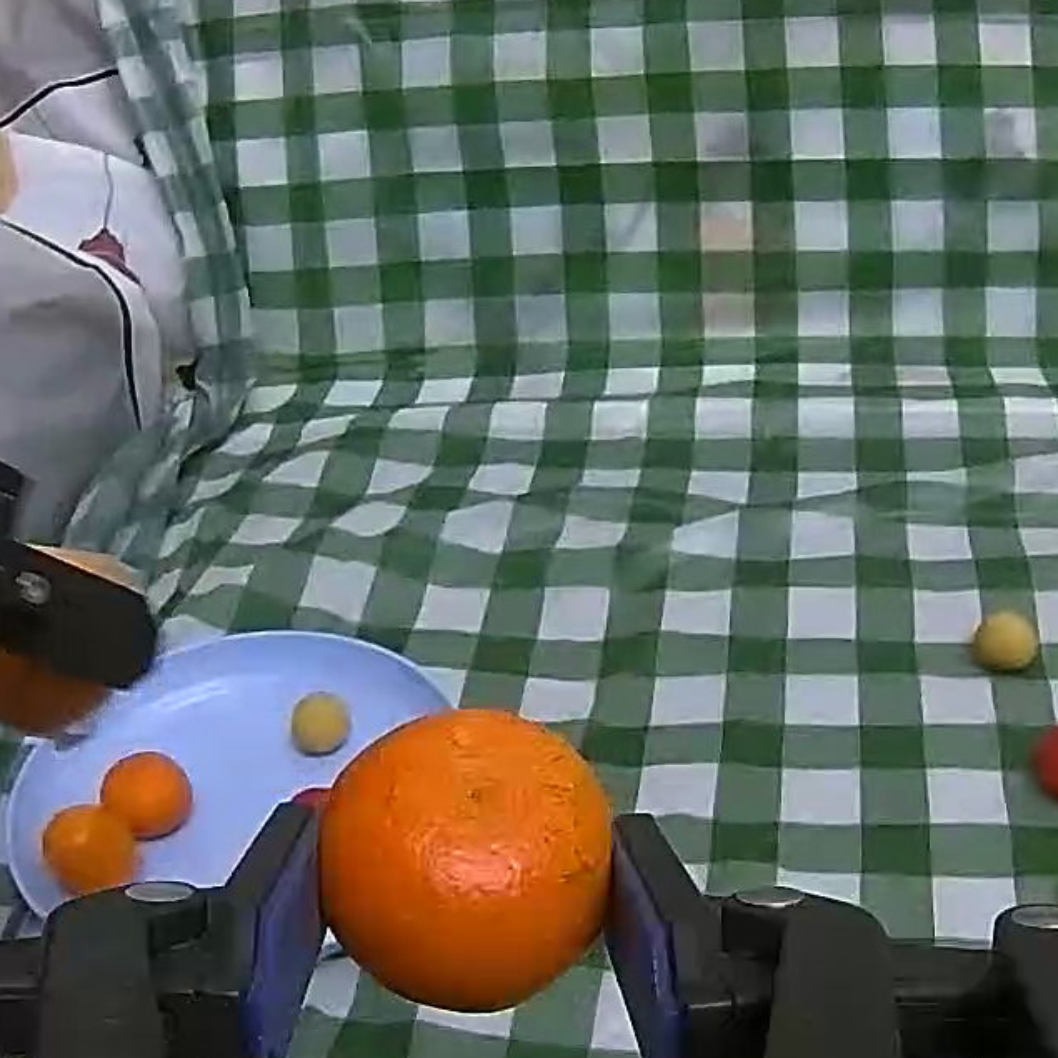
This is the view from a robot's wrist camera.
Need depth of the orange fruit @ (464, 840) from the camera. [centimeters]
11.7
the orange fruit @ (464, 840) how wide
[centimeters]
2.9
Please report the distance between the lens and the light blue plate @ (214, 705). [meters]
0.552
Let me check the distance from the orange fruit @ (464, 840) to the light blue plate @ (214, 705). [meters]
0.452
